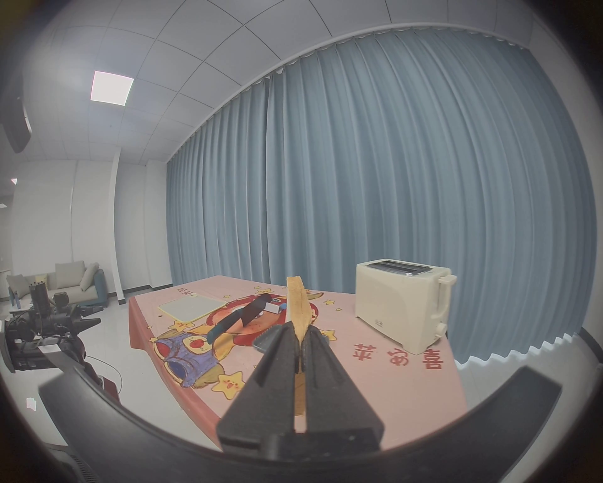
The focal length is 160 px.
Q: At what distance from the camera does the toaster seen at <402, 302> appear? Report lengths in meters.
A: 0.283m
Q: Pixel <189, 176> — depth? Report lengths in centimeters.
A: 221.6cm
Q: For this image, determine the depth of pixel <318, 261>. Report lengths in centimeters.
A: 120.6cm
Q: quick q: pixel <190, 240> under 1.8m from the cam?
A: no
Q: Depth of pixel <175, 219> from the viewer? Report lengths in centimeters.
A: 259.4cm
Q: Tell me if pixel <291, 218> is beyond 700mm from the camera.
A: yes
